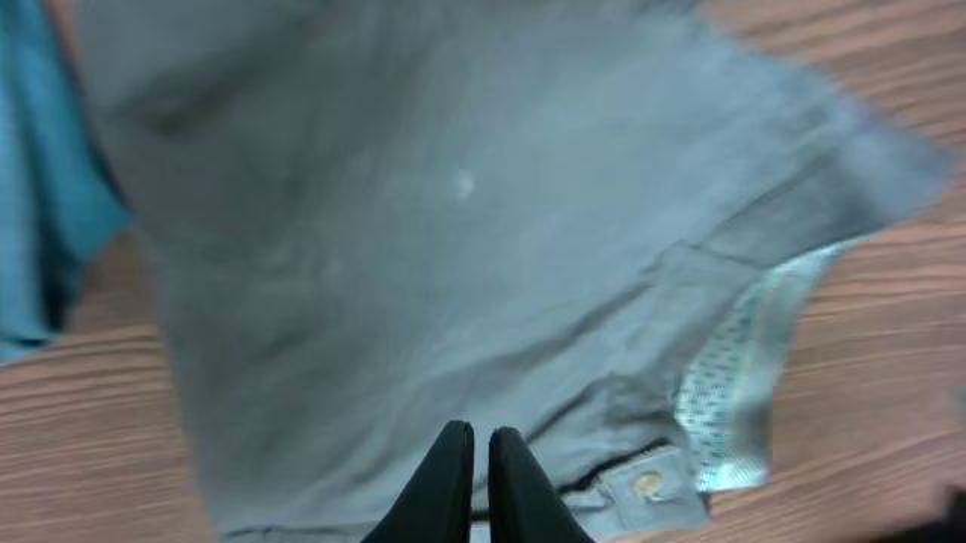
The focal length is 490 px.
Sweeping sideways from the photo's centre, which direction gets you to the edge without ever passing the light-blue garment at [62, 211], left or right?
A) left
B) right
B) right
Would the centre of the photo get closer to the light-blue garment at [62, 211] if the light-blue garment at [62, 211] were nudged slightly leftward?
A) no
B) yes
A) no
